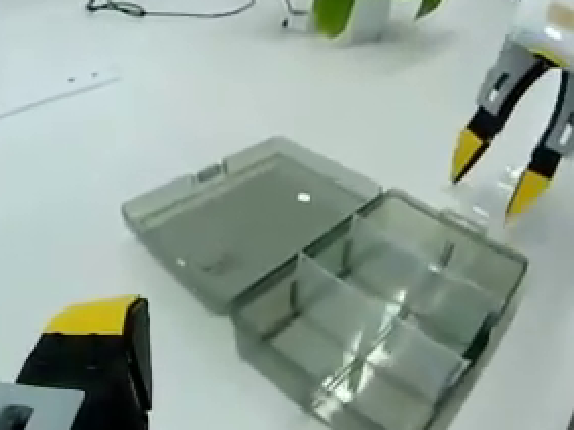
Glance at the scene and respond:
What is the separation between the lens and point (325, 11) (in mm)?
617

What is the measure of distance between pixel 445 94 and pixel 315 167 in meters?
0.316

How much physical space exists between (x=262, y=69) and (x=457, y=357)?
46.5 centimetres

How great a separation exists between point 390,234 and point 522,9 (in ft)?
0.624

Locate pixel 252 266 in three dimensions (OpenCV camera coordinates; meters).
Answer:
(-0.022, 0.033, 0.268)

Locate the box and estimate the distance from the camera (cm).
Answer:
[335,289], 24.1 cm

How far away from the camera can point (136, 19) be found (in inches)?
26.97

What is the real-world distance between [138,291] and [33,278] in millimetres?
82

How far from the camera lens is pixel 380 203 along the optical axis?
0.305 meters

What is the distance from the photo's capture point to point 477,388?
234mm

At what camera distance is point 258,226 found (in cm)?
30.0

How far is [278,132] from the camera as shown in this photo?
443 millimetres

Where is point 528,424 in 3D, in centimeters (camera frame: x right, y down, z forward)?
(13.3, 13.8, 21.0)

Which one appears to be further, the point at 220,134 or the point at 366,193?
the point at 220,134

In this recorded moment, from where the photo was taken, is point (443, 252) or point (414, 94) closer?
point (443, 252)

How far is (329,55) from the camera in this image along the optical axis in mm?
631

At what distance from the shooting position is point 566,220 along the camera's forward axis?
1.181ft

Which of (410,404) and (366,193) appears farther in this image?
(366,193)
